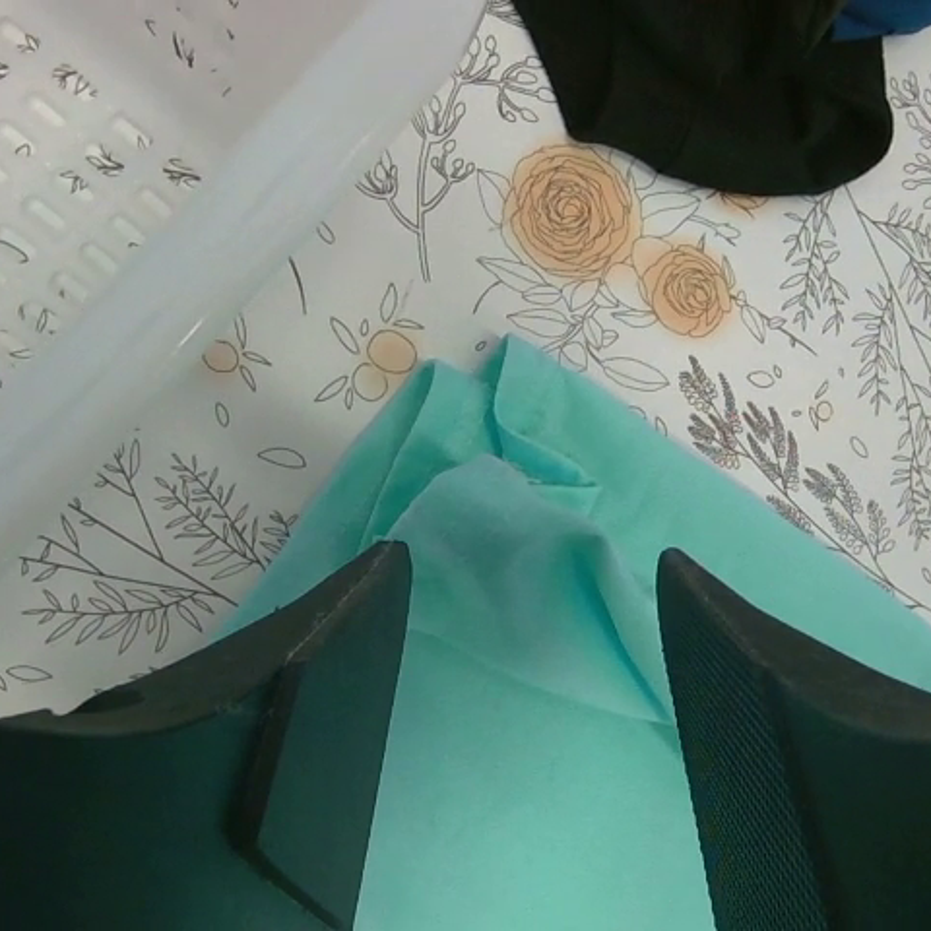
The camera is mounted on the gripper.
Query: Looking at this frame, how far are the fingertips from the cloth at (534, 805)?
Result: 9.1 centimeters.
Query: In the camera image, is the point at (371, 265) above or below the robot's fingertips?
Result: Above.
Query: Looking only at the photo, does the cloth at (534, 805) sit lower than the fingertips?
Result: Yes.
